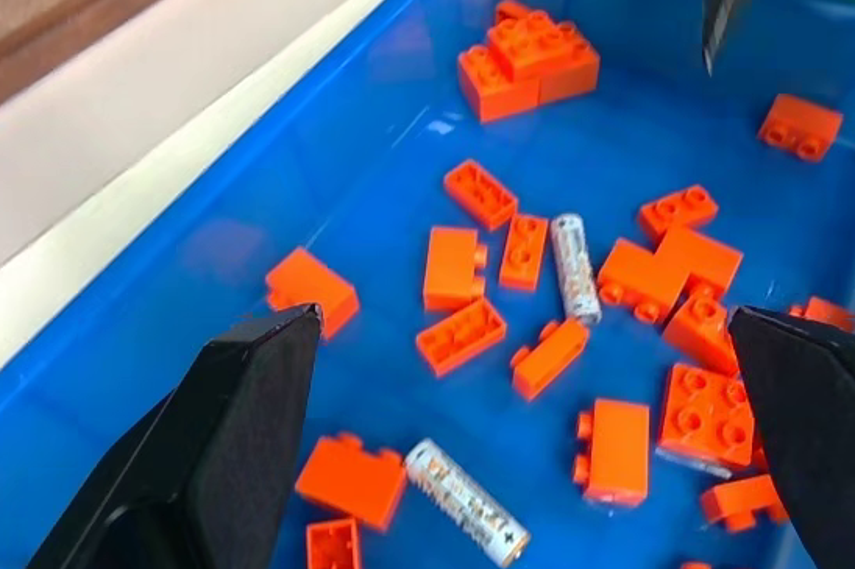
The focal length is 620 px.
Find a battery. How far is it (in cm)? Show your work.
Position in the image: (503, 538)
Edge pixels: (410, 451), (519, 554)
Apparent span = √((519 − 410)² + (554 − 451)²) = 150 px
Real span ≈ 4.5 cm
Distance = focal length × real span / apparent span = 620 × 4.5 / 150 = 18.6 cm
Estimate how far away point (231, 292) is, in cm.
21.7
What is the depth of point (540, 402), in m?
0.21
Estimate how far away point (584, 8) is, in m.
0.30
